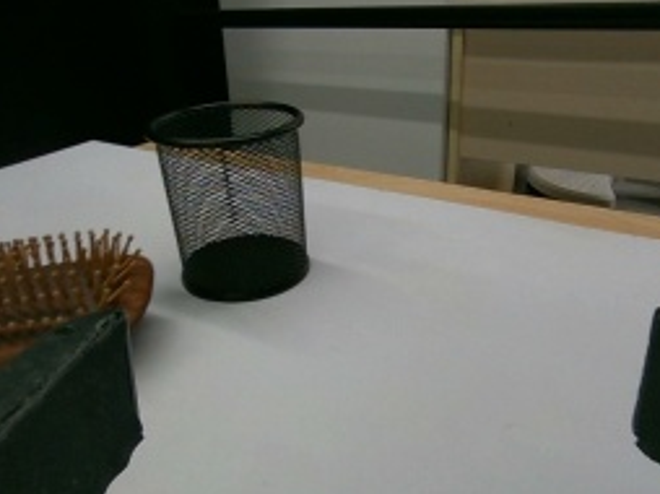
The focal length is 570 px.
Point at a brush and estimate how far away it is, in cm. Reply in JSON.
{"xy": [11, 302], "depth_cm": 30.0}
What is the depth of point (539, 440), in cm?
22.7
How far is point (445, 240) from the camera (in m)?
0.40
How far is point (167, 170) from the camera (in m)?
0.31
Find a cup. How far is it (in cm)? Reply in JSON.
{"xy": [229, 201], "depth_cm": 30.6}
